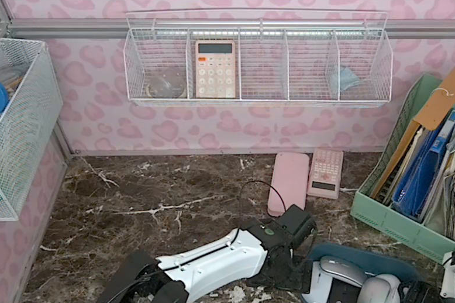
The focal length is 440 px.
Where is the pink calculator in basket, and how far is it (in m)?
(214, 60), 0.956 m
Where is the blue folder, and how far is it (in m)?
(416, 176), 0.961 m
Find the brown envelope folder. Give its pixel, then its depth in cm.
(439, 109), 84.5 cm
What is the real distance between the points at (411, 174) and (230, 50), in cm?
47.7
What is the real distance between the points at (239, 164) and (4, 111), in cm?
60.1
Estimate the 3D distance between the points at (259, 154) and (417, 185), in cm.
43.5
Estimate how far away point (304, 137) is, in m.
1.234
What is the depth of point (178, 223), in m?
1.077
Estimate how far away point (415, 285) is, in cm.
80.3
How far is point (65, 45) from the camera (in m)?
1.027
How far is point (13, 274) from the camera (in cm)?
102.5
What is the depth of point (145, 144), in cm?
126.0
